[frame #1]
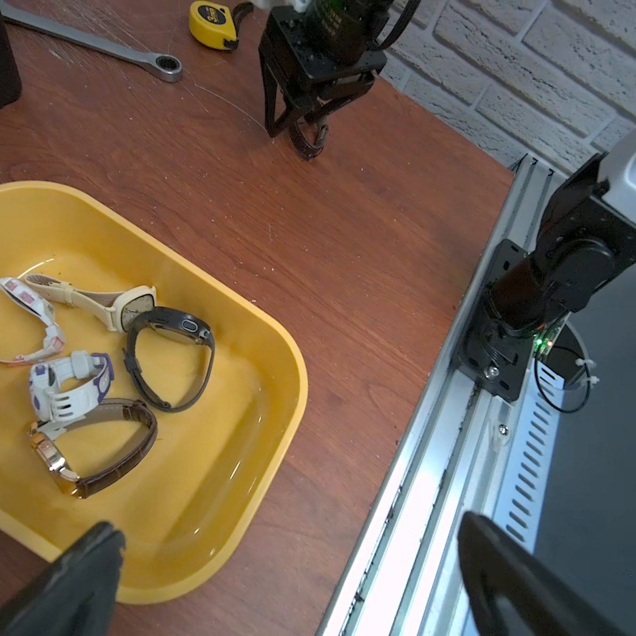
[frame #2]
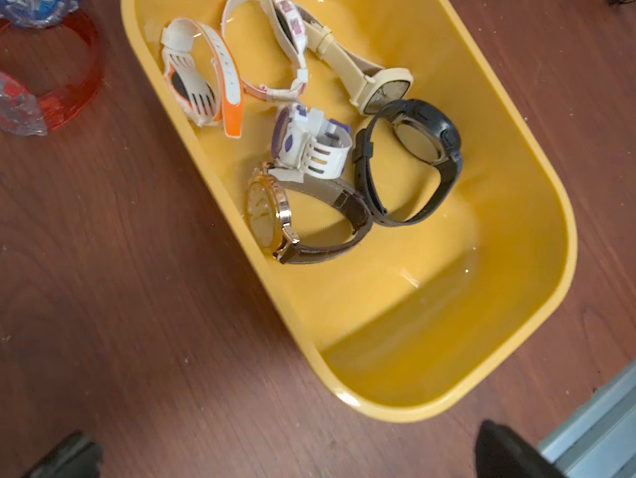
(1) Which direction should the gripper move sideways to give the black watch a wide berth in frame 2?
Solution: left
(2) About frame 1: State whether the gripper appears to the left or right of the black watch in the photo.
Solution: right
